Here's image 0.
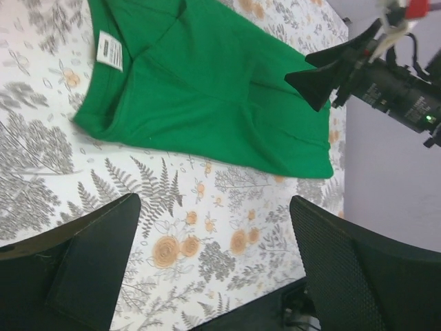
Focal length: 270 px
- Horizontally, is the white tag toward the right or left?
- Left.
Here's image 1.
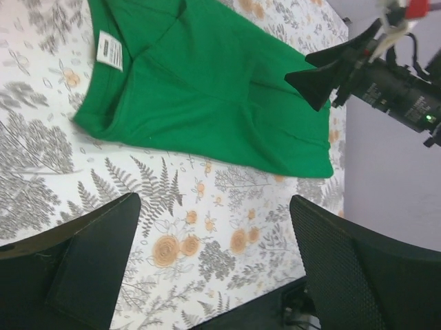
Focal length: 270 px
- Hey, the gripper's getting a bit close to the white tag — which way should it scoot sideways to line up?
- Left.
